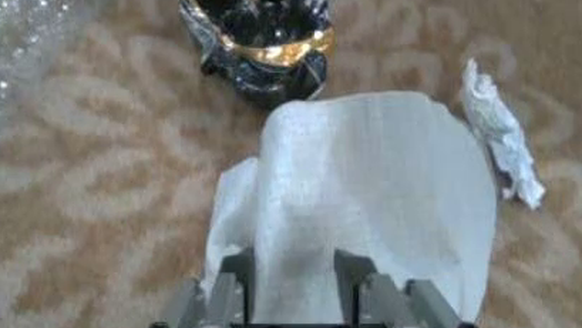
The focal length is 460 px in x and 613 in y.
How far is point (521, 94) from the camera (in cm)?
32.8
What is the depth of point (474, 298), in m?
0.209
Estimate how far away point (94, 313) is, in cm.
19.6
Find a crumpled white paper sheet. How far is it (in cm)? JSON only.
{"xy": [376, 184], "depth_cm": 20.7}
